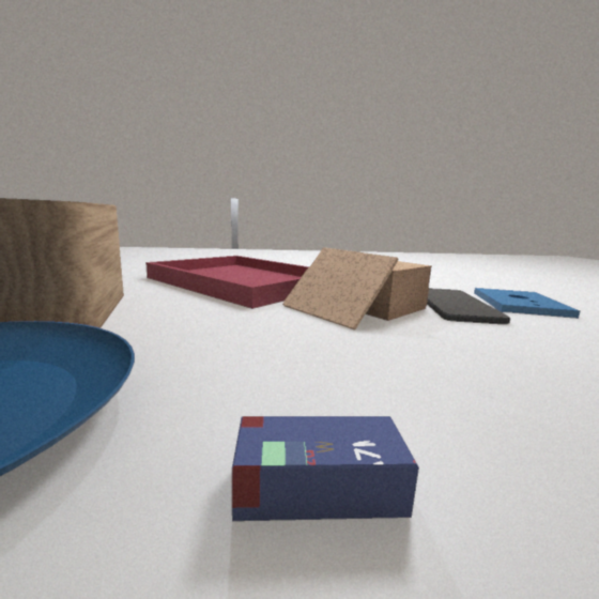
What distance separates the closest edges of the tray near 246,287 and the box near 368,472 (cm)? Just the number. 24.9
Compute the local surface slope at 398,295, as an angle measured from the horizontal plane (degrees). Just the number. 90
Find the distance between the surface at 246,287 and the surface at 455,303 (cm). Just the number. 26.2
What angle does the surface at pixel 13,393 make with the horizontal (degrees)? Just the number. 0
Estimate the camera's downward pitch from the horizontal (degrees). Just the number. 14
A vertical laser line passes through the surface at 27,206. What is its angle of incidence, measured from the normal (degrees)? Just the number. 90
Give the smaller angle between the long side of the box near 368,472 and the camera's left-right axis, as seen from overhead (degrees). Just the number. 4
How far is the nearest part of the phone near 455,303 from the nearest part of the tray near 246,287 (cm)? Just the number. 11.2
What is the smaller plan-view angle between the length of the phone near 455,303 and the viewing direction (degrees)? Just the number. 5
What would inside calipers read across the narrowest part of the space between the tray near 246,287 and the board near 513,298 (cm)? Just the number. 20.8
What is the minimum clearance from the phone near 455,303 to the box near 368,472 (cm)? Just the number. 25.9
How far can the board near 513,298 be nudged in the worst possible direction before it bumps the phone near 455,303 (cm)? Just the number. 1.4
